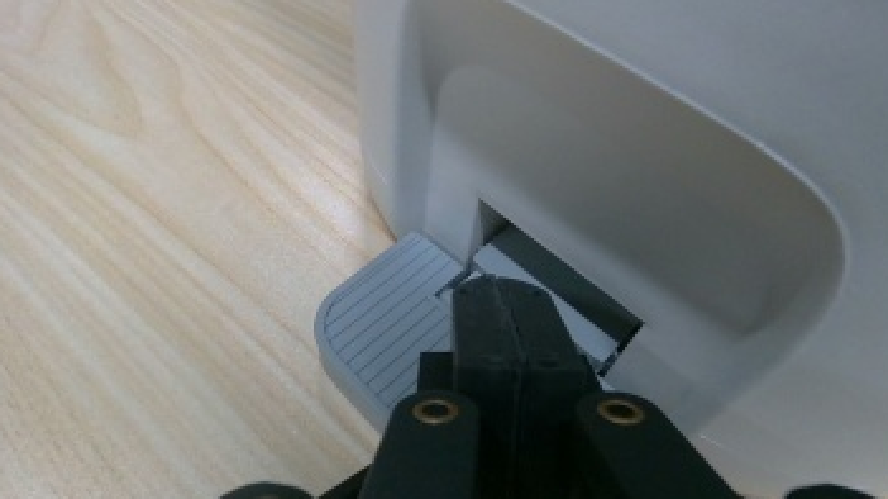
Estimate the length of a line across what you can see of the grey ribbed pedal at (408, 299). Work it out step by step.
Real span: about 3.7 cm
Edges: (337, 383), (447, 254)
Span in pixels = sqrt((447 - 337)^2 + (383 - 254)^2) = 170 px
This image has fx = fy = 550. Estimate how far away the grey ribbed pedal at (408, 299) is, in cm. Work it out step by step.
Distance from the camera = focal length * real span / span in pixels = 550 * 3.7 / 170 = 12.0 cm
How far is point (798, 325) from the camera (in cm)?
7.1
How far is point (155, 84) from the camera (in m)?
0.17
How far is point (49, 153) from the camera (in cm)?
14.8
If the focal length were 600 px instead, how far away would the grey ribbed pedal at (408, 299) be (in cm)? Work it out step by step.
Distance from the camera = focal length * real span / span in pixels = 600 * 3.7 / 170 = 13.1 cm
